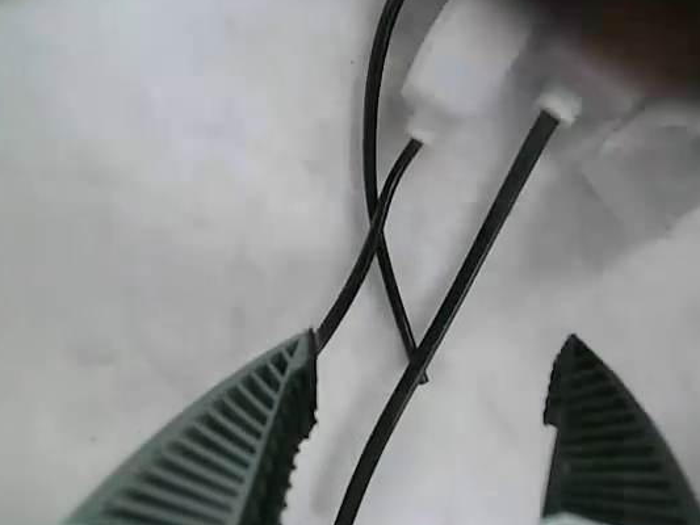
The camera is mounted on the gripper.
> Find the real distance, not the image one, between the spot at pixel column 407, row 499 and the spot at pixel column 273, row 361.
6.7 centimeters
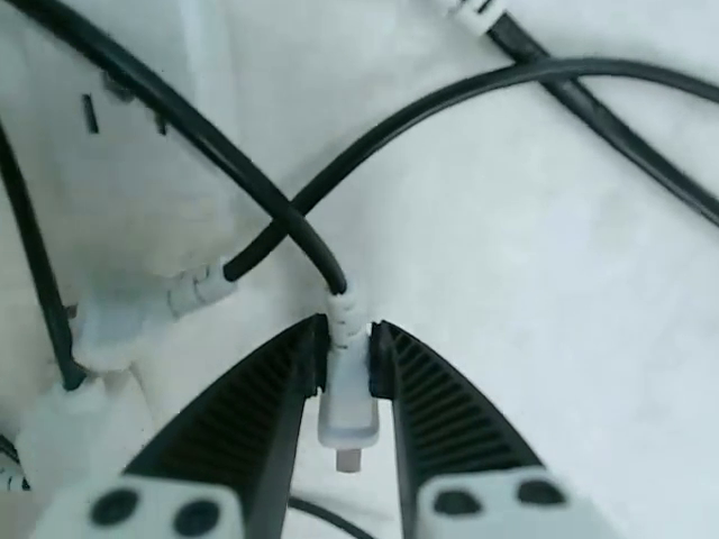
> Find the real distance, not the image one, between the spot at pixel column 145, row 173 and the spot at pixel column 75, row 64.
2.1 centimeters
